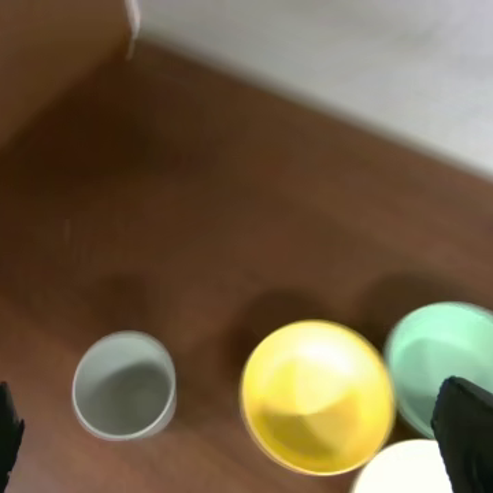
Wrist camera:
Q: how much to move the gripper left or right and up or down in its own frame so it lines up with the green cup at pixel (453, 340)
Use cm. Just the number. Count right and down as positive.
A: +20.9, +18.8
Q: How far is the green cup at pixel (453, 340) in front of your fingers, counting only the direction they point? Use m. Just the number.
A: 0.264
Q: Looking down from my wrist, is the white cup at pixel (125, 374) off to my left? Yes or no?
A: yes
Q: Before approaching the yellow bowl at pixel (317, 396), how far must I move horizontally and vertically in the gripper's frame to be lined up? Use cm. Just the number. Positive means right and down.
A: +7.7, +22.2
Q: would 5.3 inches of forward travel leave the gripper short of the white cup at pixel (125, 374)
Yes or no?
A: yes
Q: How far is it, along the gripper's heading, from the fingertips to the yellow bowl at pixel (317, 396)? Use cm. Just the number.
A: 22.7
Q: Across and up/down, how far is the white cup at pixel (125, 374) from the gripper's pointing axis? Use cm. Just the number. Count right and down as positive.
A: -9.4, +20.4
